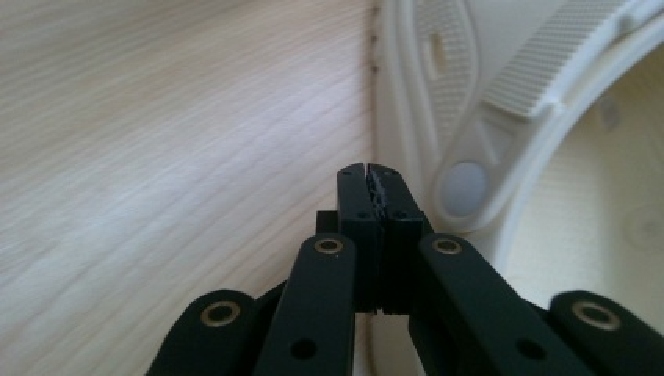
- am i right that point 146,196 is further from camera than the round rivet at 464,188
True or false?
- true
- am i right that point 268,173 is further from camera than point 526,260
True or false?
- false
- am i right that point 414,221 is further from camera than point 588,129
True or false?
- false
